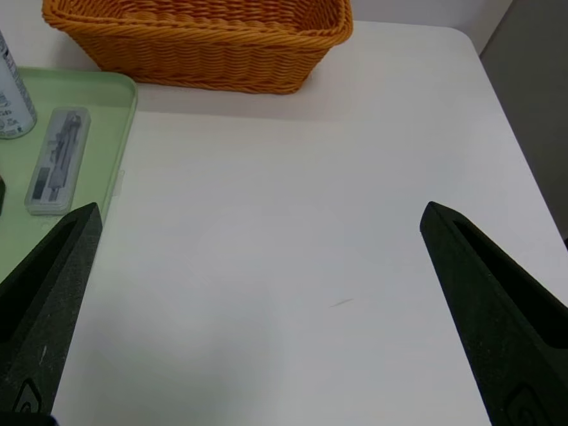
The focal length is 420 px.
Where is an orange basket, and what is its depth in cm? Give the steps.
Position in the image: (238, 45)
Opposite edges: (81, 46), (331, 46)
Size in pixels = 331 − 81 = 250 px
Physical size ≈ 24.3 cm
Distance = focal length × physical size ÷ size in pixels = 420 × 24.3 ÷ 250 = 40.8 cm
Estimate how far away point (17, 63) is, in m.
0.475
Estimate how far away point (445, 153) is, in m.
0.418
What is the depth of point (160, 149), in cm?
40.7
